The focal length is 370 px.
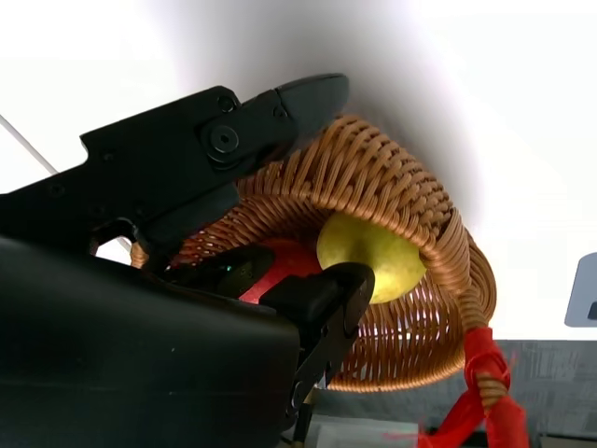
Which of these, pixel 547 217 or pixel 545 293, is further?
pixel 545 293

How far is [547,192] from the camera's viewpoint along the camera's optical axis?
21.2 cm

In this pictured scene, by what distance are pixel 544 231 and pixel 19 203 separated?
0.267 metres

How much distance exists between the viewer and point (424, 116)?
0.621 feet

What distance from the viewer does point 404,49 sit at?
0.167 meters

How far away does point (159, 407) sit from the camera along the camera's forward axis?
63 mm

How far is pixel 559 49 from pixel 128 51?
0.674 feet

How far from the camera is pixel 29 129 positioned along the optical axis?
24.5cm

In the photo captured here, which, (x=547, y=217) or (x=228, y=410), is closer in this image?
(x=228, y=410)

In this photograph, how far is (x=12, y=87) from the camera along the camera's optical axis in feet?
0.727

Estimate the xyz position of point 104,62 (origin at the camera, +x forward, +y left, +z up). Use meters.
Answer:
(0.198, 0.107, 0.090)

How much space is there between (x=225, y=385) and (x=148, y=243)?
0.032m

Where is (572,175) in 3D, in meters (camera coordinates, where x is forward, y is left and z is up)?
(0.200, -0.149, 0.028)

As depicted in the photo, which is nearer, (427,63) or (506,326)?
(427,63)

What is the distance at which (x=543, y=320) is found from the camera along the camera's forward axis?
31.0 cm

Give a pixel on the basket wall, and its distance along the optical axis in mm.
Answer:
(373,178), 139 mm

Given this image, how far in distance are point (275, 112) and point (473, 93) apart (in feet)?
0.437

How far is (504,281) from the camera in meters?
0.278

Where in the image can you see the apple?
(284, 265)
